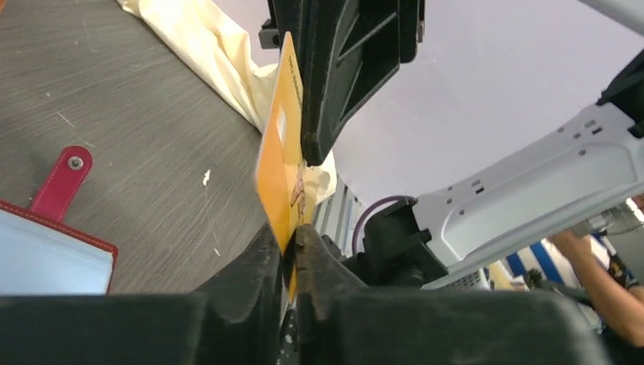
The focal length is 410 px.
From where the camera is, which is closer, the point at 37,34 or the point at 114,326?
the point at 114,326

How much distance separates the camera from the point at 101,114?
349 mm

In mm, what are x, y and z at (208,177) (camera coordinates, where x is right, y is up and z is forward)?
(-122, 5, 430)

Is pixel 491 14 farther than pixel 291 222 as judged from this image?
Yes

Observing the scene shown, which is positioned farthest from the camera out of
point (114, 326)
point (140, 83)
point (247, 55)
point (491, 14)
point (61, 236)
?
point (491, 14)

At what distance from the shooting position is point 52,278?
8.99 inches

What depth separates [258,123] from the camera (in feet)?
1.919

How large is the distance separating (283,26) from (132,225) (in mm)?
235

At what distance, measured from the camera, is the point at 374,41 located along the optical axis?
0.594 feet

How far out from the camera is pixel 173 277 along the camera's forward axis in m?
0.319

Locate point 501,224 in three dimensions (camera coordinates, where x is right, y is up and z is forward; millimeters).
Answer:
(164, -38, 389)

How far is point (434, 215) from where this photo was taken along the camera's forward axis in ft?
1.345

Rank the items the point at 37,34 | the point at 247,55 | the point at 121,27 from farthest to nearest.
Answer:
the point at 247,55
the point at 121,27
the point at 37,34

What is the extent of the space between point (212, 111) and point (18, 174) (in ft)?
0.911

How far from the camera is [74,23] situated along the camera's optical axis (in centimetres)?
38.4

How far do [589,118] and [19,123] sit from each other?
462mm

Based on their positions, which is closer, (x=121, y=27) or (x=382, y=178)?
(x=121, y=27)

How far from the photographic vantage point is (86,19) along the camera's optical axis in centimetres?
40.2

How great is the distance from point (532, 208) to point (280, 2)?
0.322m

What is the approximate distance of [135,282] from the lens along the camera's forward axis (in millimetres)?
287

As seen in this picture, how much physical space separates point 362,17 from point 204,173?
0.299 metres

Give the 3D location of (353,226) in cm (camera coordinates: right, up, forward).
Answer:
(5.1, -7.3, 69.3)

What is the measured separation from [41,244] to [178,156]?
18.7 centimetres
